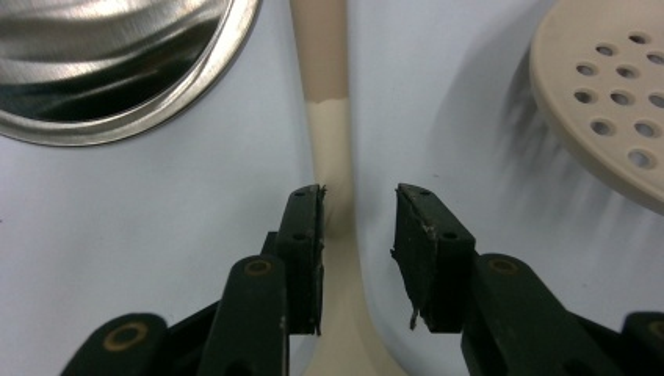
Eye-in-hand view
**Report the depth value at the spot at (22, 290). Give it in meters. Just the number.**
0.137

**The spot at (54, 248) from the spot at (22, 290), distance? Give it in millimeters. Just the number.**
22

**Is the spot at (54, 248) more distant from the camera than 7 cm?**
Yes

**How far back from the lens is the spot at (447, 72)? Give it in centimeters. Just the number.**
13.5

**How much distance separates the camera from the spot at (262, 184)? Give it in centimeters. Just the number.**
13.7

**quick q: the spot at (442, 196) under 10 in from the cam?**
Yes

